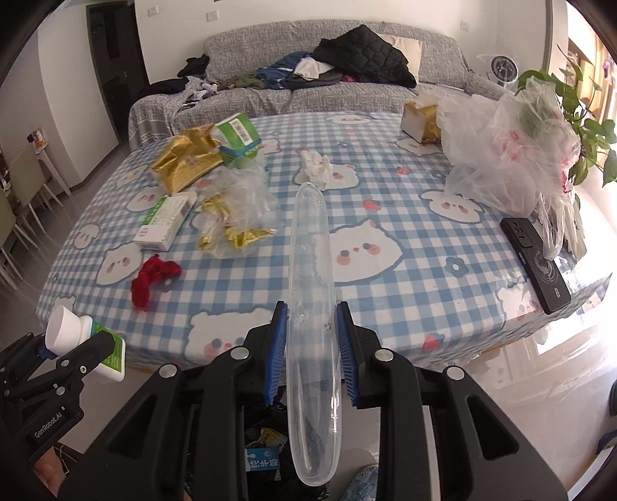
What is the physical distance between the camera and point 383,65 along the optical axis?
0.964 m

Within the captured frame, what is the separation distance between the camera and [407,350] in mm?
194

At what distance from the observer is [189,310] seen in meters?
0.221

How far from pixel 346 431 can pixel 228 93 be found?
1.539 m

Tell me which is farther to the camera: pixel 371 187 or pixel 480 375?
pixel 480 375

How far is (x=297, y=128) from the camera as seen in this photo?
19.41 inches

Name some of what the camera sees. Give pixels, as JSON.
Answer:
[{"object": "long clear plastic tube", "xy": [312, 293]}]

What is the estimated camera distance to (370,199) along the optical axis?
31.9 centimetres

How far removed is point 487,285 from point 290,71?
132.5 centimetres

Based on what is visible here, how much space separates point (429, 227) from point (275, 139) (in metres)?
0.355

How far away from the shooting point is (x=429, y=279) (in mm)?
233

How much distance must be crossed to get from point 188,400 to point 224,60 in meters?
1.807

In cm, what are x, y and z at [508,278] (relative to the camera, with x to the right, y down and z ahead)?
(24.4, 3.4, 22.5)

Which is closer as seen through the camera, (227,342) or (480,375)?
(227,342)

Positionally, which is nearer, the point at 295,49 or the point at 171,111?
the point at 171,111

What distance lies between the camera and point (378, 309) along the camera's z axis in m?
0.217

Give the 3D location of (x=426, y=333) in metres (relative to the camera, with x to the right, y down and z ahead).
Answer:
(0.106, 0.078, 0.197)

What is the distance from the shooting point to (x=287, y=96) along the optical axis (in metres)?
0.941
